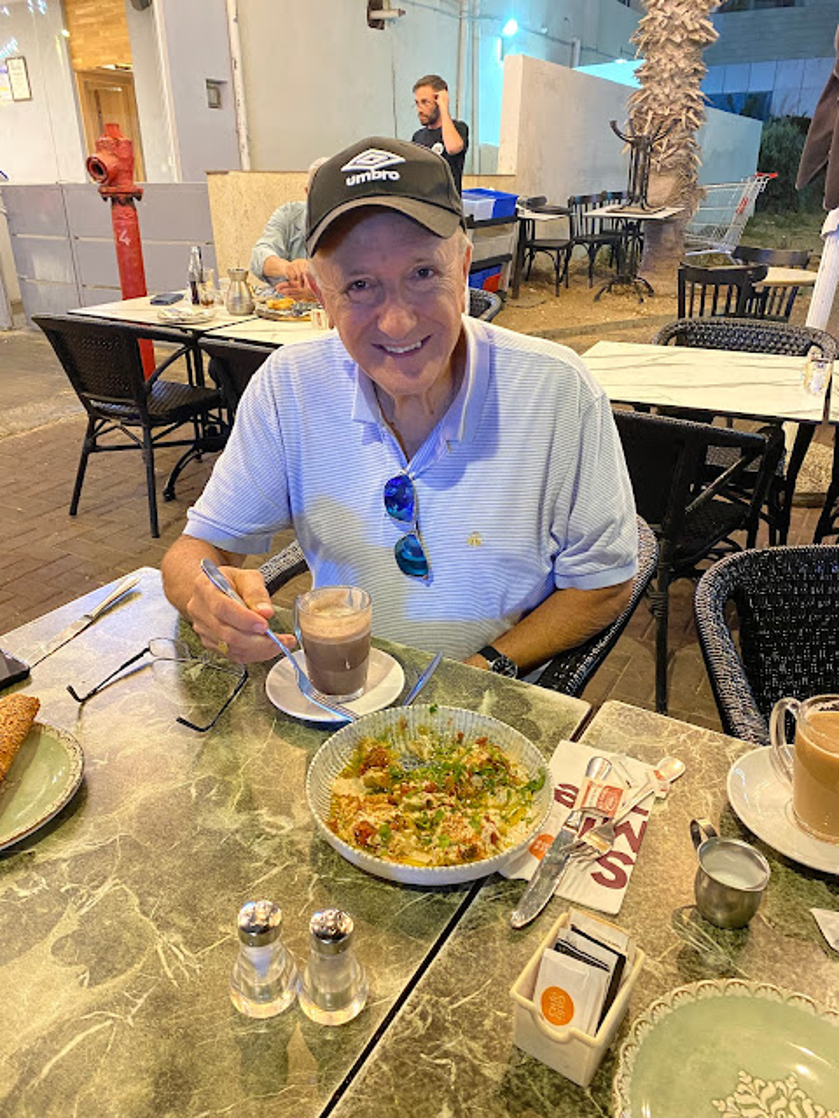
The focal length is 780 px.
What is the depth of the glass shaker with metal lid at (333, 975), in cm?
76.2
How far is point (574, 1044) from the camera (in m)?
0.727
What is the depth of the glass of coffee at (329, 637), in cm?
123.2
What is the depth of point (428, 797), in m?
1.049
